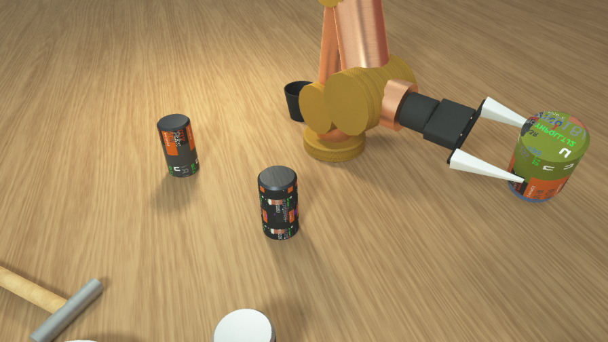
Input: In this picture, how far from the camera is the jar located at (547, 155)? Reply in plain English.
Output: From the look of it, the jar located at (547, 155) is 53.4 centimetres from the camera.
Input: The point at (313, 60): less than 250 centimetres from camera? (Y/N)
Output: Y
Input: How much distance lies between the can located at (279, 201) and the jar located at (547, 155), point to point? Reply in plain English.
Output: The distance of the can located at (279, 201) from the jar located at (547, 155) is about 38.8 centimetres.
Input: the depth at the can located at (279, 201)? Reply in plain English.
Output: The distance between the lens and the can located at (279, 201) is 69.2 centimetres.
